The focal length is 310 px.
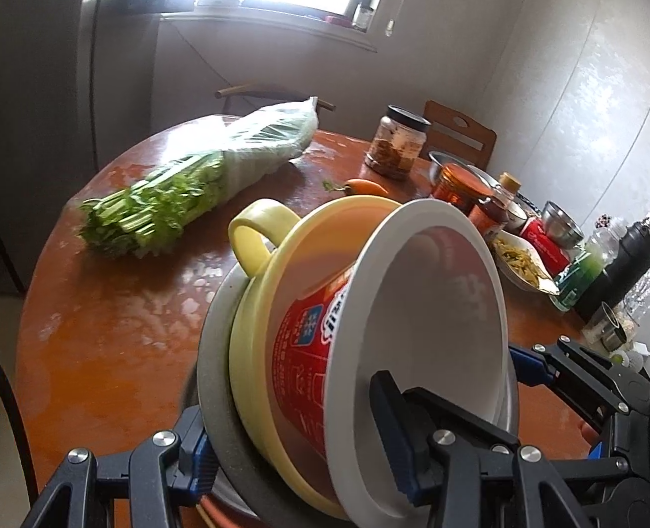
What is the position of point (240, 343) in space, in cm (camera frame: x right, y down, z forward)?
(-2.4, 2.2, 8.3)

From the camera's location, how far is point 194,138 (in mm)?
504

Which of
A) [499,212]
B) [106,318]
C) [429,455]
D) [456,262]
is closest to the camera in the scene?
[429,455]

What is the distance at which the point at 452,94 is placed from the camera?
51.79 inches

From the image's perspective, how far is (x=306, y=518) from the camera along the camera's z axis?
0.223 ft

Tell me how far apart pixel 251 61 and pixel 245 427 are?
1.376 metres

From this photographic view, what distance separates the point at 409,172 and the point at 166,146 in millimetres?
479

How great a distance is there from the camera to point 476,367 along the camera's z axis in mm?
124

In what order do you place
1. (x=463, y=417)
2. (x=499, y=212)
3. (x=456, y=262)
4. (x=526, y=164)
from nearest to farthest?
(x=463, y=417) < (x=456, y=262) < (x=499, y=212) < (x=526, y=164)

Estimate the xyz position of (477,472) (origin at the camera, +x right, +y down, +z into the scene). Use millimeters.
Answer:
(40, 51, 58)

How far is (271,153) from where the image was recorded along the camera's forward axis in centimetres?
38.2

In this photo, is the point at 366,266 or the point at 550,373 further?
the point at 550,373

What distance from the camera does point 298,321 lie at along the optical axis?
0.306 feet

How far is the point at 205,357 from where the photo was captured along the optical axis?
8.7 cm

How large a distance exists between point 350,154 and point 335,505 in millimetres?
660

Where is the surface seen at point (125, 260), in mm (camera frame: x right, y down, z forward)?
(-203, -9, 267)

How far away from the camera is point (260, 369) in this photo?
7.4cm

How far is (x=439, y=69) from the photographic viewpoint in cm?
121.3

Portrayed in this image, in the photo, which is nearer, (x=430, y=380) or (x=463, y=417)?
(x=463, y=417)

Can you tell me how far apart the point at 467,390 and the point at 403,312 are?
4.9cm

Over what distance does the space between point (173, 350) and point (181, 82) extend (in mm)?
1268

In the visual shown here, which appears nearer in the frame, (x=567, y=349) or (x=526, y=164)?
(x=567, y=349)

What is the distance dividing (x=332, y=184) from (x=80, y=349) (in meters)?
0.432
